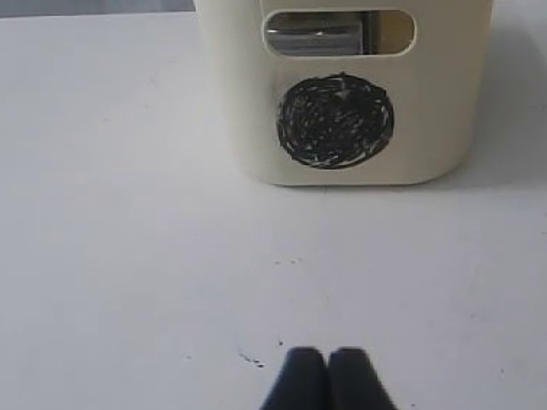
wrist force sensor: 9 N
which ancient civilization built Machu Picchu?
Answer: The Inca built Machu Picchu.
depth of the circle bin seen at (x=341, y=52)
Report lengths in m. Tell me briefly.
Answer: Roughly 0.387m from the viewpoint.
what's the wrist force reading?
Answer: The wrist force sensor reads 9 N.
Can you estimate how far the surface at (x=338, y=31) is from the surface at (x=380, y=84)? Report lengths in m. Tell me briefly.
Answer: Around 0.037m.
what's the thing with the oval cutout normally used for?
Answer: storing small items
Compute the depth of the surface at (x=279, y=67) in camera coordinates. Report lengths in m. Answer in a sentence.
Answer: It's roughly 0.387m from the lens.
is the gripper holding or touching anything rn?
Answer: no, nothing
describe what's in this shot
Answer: A cream plastic bin with a scribbled black circle on its front sits on a white surface, with dark gripper fingers at the bottom edge.
